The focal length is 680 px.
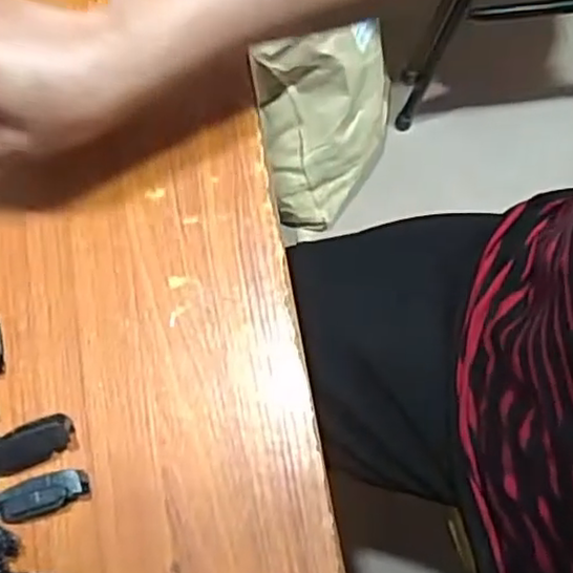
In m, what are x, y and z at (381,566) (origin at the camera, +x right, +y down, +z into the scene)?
(0.126, 0.371, 0.875)

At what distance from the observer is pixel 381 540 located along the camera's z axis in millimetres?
888

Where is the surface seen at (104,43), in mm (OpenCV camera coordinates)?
(-87, -115, 339)

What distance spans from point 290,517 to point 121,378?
12.1 cm

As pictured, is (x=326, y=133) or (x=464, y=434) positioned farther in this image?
(x=326, y=133)

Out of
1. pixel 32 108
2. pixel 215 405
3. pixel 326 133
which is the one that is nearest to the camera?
pixel 32 108

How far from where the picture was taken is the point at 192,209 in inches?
15.97

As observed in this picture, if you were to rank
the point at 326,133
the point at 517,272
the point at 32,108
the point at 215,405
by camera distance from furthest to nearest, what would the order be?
the point at 326,133
the point at 517,272
the point at 215,405
the point at 32,108

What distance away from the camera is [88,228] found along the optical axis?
0.403 metres

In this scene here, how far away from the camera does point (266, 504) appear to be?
1.152 ft

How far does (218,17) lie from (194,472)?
0.231 m

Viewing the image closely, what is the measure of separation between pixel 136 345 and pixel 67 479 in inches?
3.17

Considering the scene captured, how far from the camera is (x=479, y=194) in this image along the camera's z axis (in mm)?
1068

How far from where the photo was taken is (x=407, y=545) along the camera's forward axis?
0.883 metres

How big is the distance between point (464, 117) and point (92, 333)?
815 millimetres

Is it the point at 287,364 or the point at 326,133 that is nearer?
the point at 287,364

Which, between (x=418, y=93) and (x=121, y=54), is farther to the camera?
(x=418, y=93)

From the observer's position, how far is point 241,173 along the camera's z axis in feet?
1.348

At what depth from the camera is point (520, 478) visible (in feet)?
1.233

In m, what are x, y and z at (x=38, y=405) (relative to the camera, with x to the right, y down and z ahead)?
(-0.138, 0.066, 0.375)

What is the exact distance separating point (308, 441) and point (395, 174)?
770 millimetres

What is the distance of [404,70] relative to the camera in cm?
94.7

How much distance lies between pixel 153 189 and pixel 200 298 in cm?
7.3
